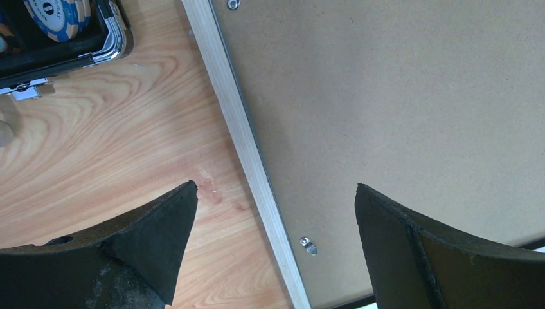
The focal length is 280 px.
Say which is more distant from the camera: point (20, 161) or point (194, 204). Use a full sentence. Of point (20, 161) and point (194, 204), the camera is farther from point (20, 161).
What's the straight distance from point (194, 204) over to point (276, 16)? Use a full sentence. The distance from point (194, 204) to point (276, 16) is 13.3 cm.
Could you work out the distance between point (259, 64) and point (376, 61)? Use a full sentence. The distance of point (259, 64) from point (376, 61) is about 8.8 cm.
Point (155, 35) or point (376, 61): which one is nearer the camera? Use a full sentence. Comparing point (155, 35) with point (376, 61), the nearer to the camera is point (155, 35).
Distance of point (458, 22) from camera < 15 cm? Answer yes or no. No
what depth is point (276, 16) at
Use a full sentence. The camera's distance to point (276, 16) comes out to 18.6 cm.
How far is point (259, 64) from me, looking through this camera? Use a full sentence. Relative to the camera, point (259, 64) sits at a depth of 19.7 cm.
